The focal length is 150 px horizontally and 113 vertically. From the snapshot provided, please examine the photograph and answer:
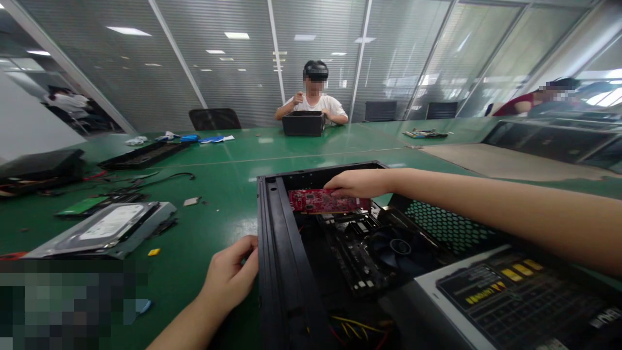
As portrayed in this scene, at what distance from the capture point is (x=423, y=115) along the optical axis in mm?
3295

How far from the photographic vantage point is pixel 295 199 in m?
0.312

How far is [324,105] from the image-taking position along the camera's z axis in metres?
1.359

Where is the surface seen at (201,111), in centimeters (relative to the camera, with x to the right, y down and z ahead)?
(-133.9, -108.4, 180.3)

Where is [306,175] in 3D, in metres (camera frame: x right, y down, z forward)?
(-0.015, -0.012, 0.336)

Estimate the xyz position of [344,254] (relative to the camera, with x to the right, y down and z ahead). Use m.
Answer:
(0.059, 0.185, 0.285)

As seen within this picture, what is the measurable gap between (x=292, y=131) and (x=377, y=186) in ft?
3.220

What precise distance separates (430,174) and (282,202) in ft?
0.709

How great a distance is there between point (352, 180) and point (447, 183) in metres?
0.121

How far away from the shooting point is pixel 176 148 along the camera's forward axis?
0.878m

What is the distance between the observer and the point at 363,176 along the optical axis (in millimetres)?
249

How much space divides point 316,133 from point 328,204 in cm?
92.5

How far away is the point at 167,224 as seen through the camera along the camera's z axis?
382 mm

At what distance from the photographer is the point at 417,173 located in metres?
0.217

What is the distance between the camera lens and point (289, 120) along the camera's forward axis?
102.2cm

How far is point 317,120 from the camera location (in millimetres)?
1042
